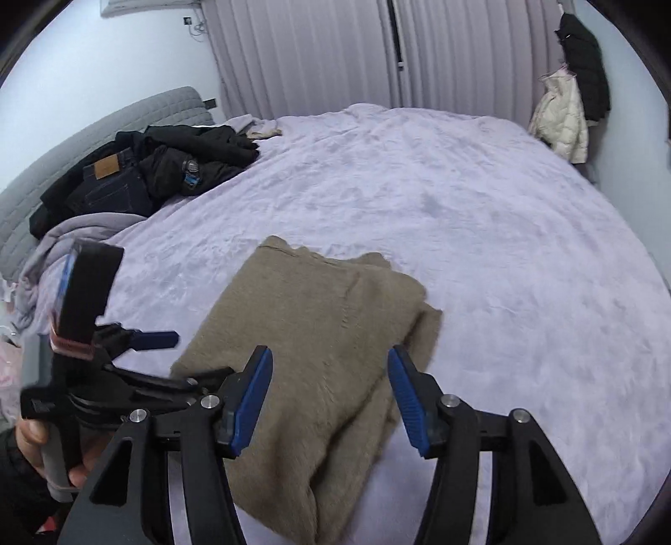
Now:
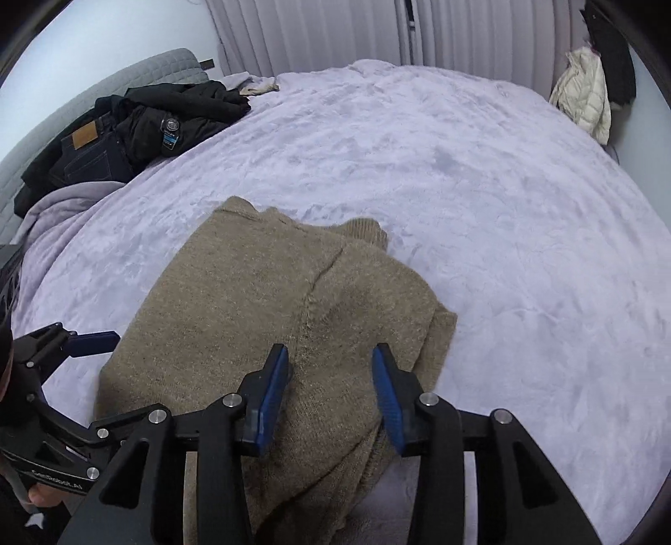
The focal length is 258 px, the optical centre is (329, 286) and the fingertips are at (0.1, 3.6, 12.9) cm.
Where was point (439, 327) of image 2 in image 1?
[428, 321]
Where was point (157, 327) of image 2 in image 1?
[231, 328]
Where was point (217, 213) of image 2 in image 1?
[262, 248]
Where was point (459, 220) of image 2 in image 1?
[441, 251]
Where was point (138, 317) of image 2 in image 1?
[209, 322]
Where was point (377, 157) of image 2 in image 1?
[378, 205]
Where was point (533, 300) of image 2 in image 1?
[497, 301]
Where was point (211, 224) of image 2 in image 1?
[259, 256]
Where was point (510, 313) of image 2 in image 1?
[481, 310]
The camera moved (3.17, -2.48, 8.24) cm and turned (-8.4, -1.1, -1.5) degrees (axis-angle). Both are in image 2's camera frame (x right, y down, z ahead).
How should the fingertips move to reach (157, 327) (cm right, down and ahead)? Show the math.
Same point in image 1: (231, 328)
Lens distortion: too large to triangulate
Depth ≈ 14.7 cm
Right of the camera ≈ -11.8 cm
Down from the camera ≈ 2.9 cm
From the fingertips = (right, down, depth) − fingertips = (-11.8, 2.9, 14.7) − (0.1, 3.6, 12.9) = (-11.9, -0.7, 1.8) cm
Would the fingertips close on that exact spot? no
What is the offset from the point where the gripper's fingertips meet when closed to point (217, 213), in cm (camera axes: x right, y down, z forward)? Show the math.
Same point in image 1: (262, 248)
Lens distortion: too large to triangulate
Depth ≈ 22.2 cm
Right of the camera ≈ -10.6 cm
Down from the camera ≈ -6.9 cm
From the fingertips = (right, down, depth) − fingertips = (-10.6, -6.9, 22.2) − (0.1, 3.6, 12.9) = (-10.7, -10.5, 9.3) cm
Would the fingertips close on that exact spot? no
